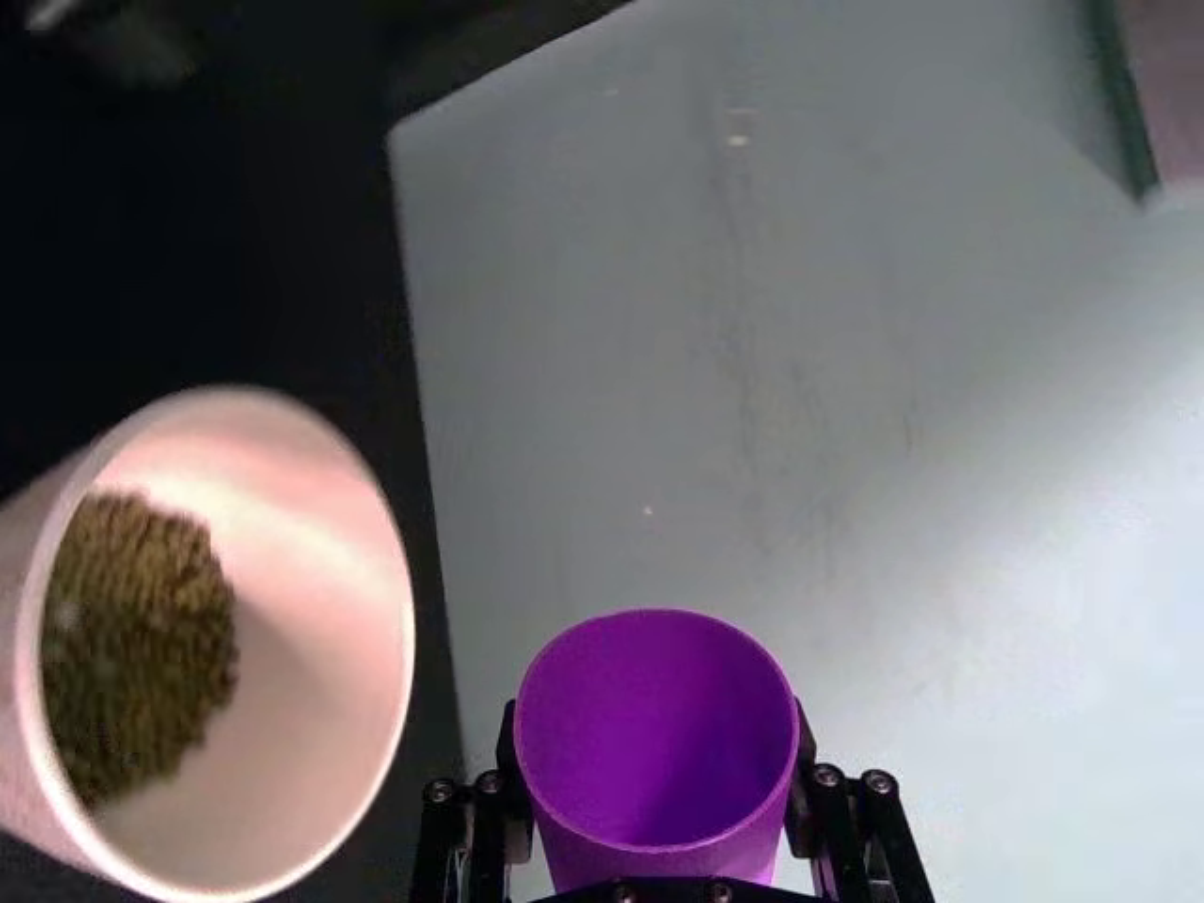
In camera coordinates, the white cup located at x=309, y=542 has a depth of 25.6 centimeters.
